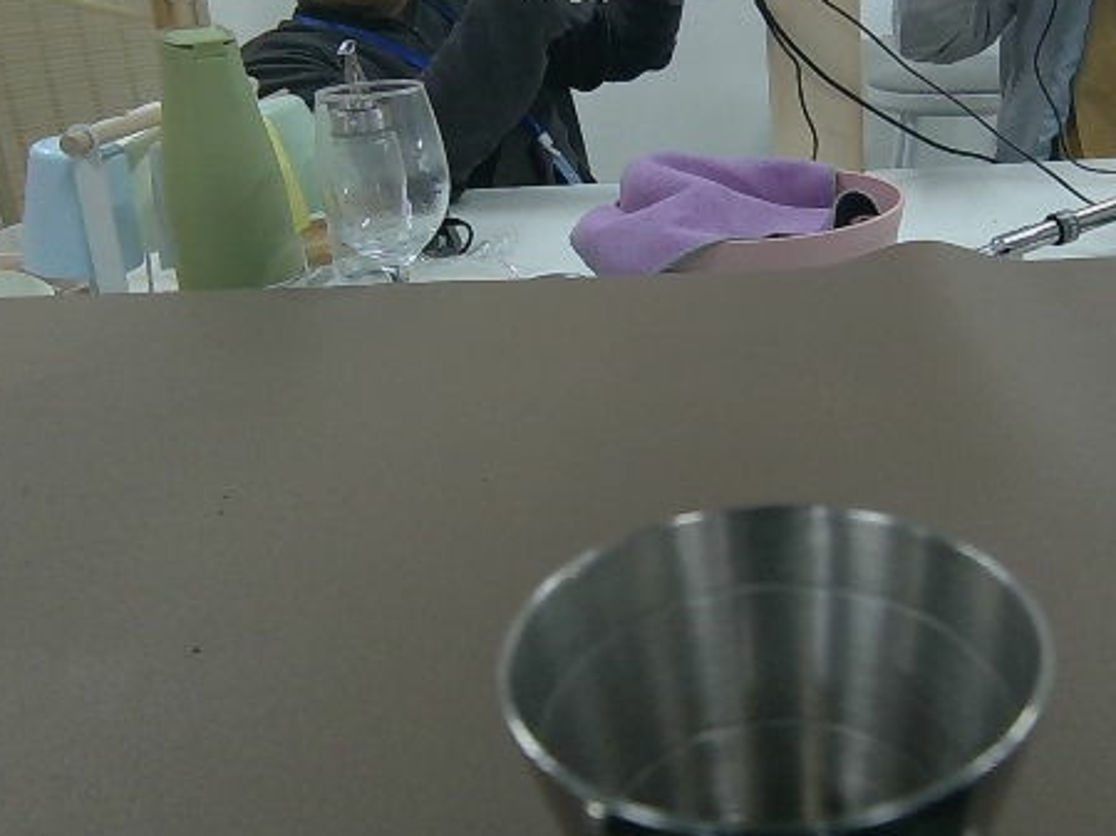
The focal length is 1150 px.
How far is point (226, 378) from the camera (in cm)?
49.3
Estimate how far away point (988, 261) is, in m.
0.566
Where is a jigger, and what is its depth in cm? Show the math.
Location: (775, 668)
Endpoints: (502, 690), (1050, 690)
Apparent size = 1050 - 502 = 548 px
Physical size ≈ 9.5 cm
Depth = focal length × physical size / apparent size = 1150 × 9.5 / 548 = 19.9 cm
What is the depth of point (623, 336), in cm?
51.0
